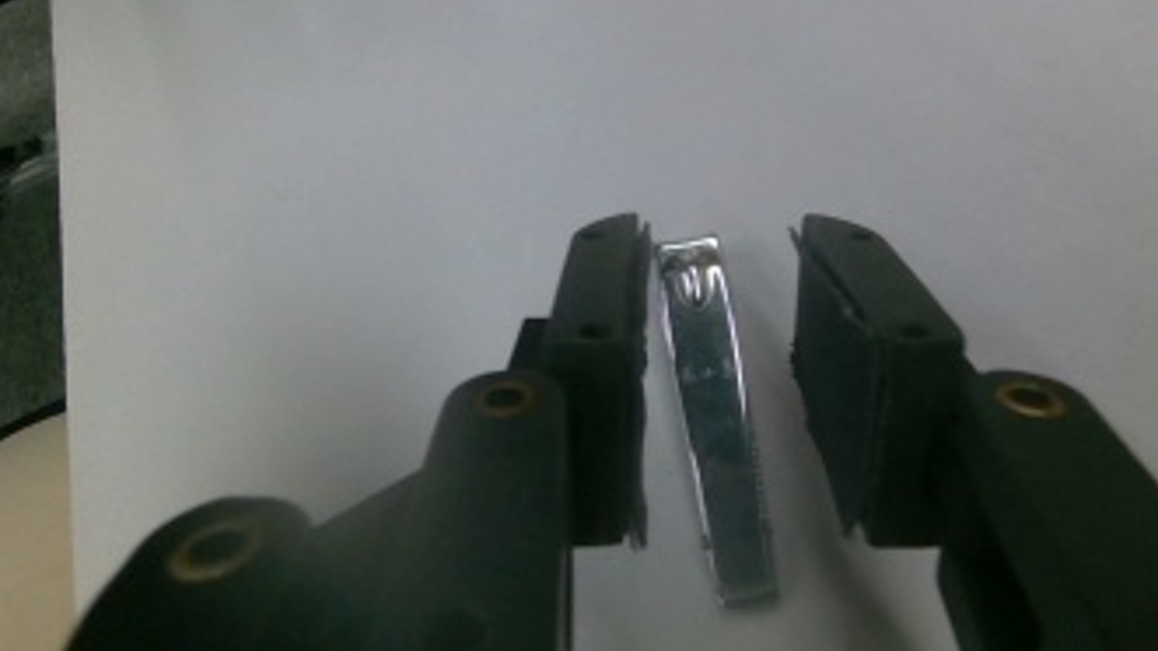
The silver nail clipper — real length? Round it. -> Approx. 0.05 m
